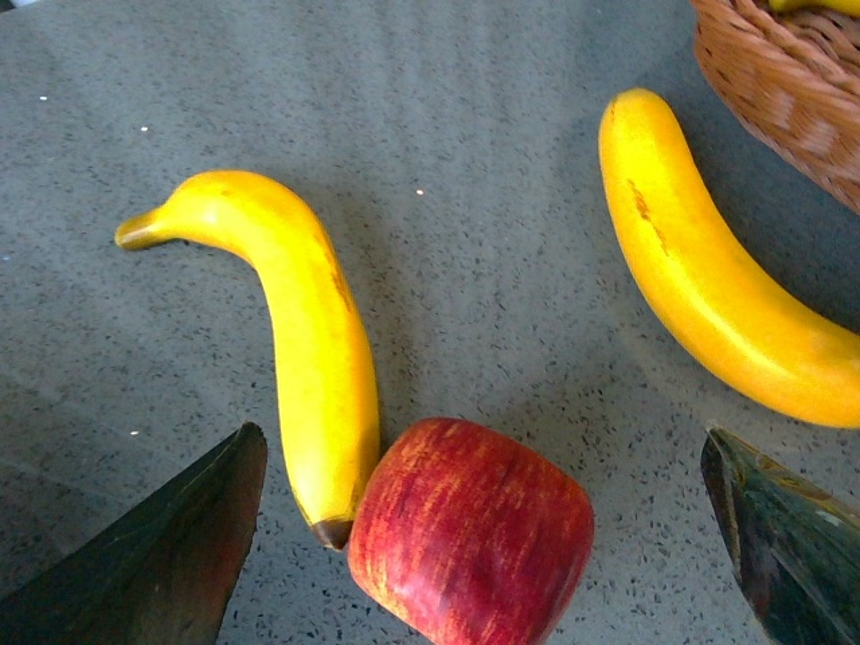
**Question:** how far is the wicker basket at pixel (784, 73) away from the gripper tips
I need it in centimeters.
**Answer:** It measures 22.4 cm.

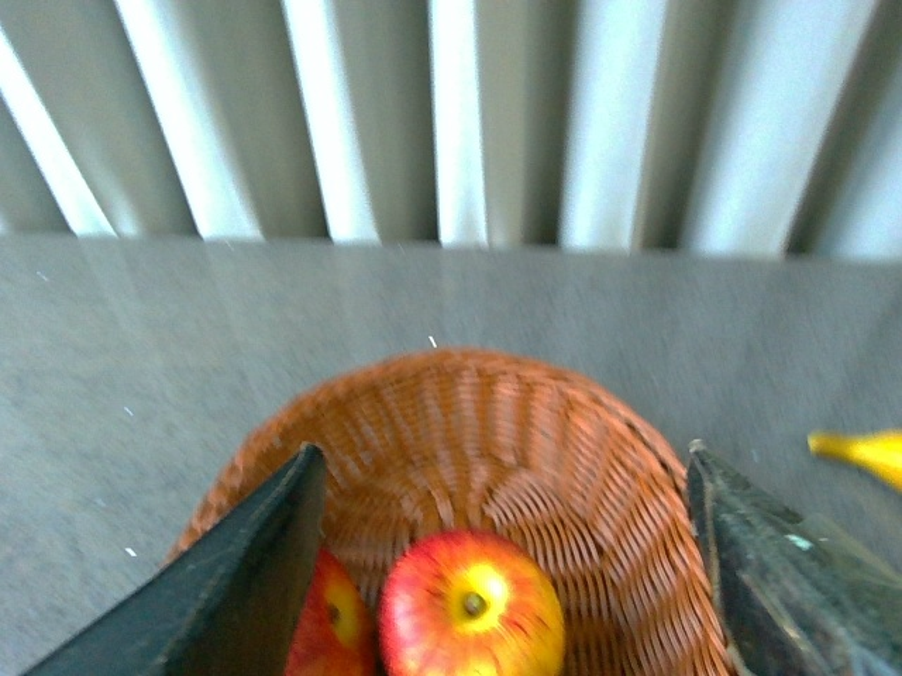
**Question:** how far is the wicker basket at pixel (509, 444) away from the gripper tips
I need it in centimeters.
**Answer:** It measures 23.9 cm.

